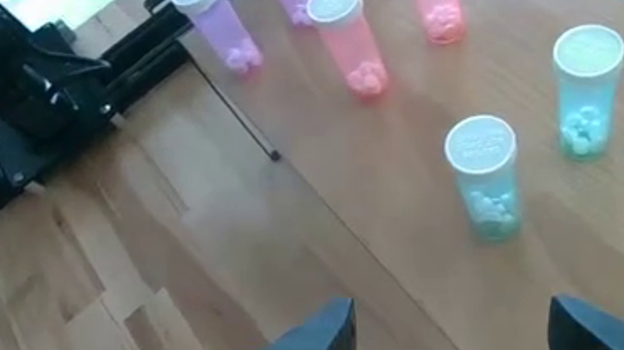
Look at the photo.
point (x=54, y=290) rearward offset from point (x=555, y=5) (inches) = 9.2
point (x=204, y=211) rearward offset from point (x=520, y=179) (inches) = 10.4
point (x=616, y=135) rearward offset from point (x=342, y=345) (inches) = 6.2
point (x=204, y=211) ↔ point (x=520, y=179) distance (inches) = 13.0
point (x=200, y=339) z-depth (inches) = 17.6
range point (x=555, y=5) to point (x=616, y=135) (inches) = 3.8
